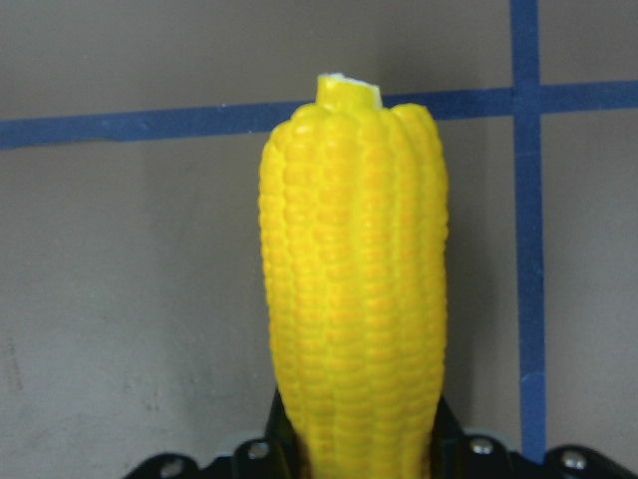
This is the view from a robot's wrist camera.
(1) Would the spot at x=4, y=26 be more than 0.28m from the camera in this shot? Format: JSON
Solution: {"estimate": false}
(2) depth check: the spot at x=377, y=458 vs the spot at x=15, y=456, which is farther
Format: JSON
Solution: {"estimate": "spot at x=15, y=456"}
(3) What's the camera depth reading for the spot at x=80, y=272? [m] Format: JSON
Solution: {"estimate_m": 0.16}
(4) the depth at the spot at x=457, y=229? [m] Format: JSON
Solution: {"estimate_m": 0.17}
